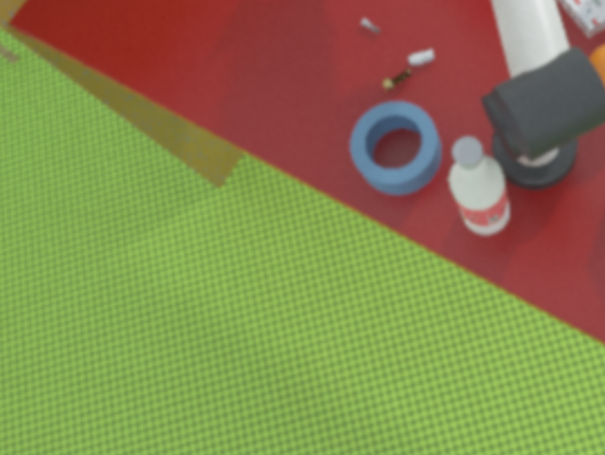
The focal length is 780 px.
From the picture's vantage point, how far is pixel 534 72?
2.333 ft

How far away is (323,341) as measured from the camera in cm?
189.8

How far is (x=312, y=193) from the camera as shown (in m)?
2.002

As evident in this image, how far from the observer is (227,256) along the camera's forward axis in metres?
2.028

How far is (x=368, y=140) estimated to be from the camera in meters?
1.020

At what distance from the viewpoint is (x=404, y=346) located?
183.6 cm
